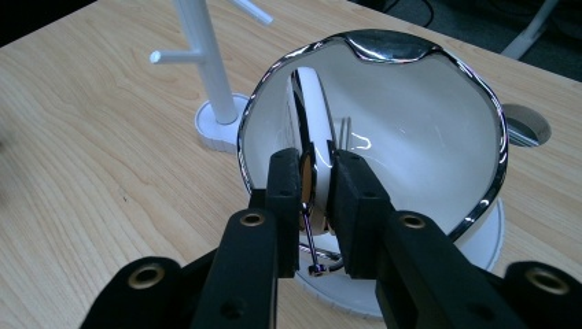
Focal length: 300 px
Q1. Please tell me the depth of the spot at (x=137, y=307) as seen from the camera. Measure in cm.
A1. It's roughly 5 centimetres from the lens.

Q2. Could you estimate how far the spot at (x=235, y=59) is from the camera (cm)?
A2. Somewhere near 34 centimetres.

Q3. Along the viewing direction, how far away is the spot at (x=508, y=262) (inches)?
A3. Approximately 8 inches.

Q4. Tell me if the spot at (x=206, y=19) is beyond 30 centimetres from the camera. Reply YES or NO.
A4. NO

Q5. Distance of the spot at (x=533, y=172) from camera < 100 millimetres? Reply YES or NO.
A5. NO

